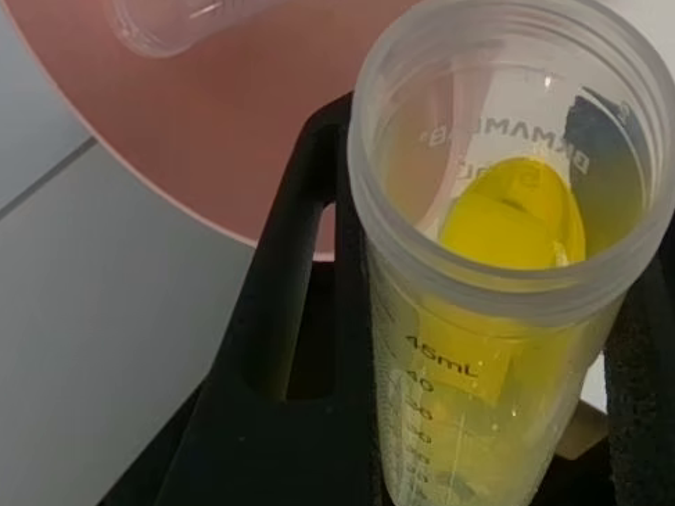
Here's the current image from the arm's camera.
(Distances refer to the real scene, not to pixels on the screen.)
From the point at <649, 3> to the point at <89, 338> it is 42cm.
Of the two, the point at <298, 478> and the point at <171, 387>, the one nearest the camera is the point at <298, 478>.
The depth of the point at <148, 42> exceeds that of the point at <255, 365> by 18cm.
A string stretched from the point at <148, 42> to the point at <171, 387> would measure 51cm.
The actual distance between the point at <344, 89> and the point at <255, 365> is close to 21cm.
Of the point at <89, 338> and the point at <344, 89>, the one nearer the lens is the point at <344, 89>.
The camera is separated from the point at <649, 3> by 23cm.
